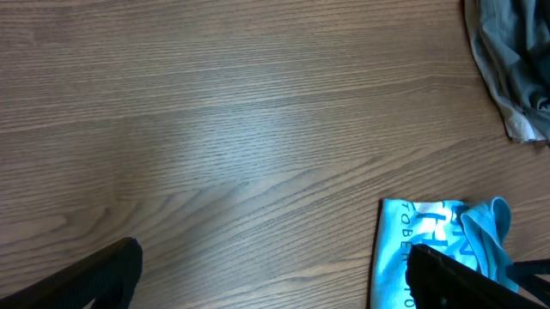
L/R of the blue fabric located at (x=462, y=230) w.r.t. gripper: right
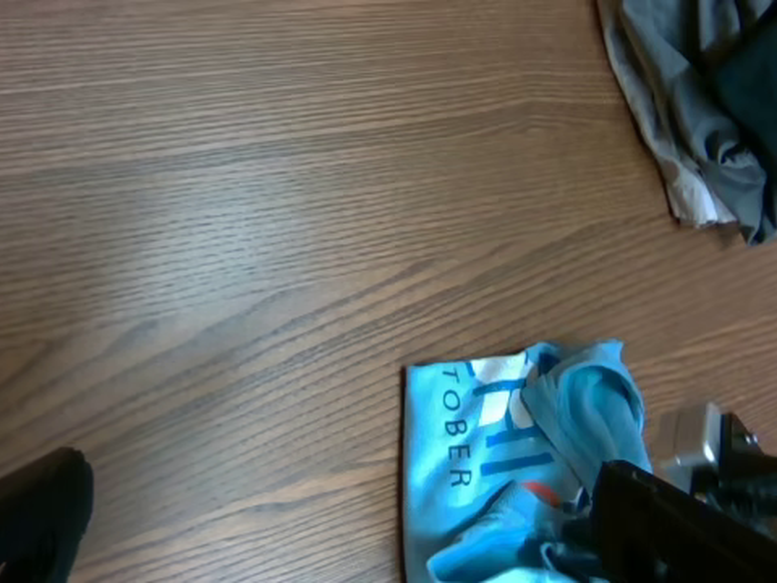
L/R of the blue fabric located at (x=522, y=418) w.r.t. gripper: right
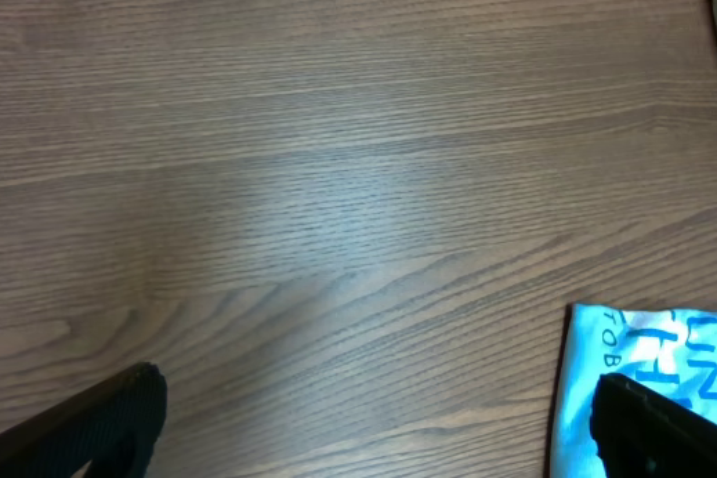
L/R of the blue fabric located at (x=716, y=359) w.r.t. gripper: right
